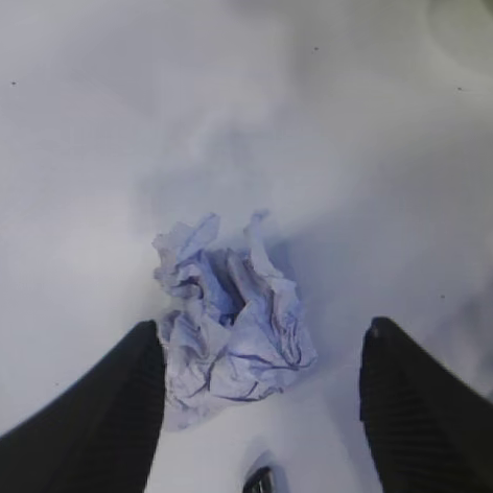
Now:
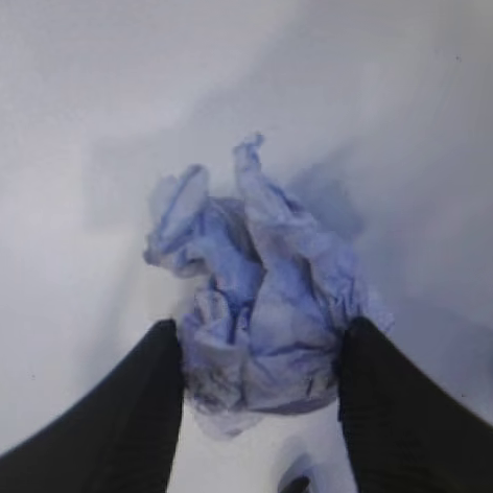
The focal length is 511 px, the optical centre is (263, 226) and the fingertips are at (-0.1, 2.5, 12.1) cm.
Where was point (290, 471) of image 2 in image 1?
[256, 463]
